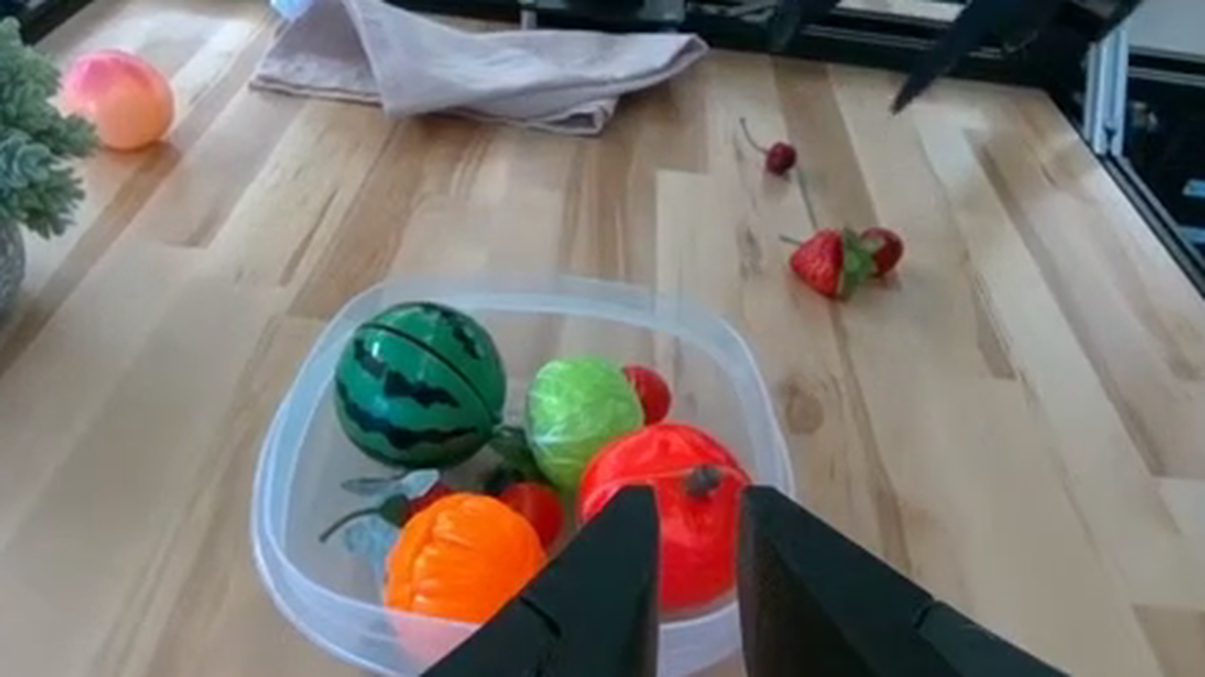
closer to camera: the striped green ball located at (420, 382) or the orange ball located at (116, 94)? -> the striped green ball
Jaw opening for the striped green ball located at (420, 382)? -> 5.9 centimetres
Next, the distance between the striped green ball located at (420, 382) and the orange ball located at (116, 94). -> 31.7 centimetres
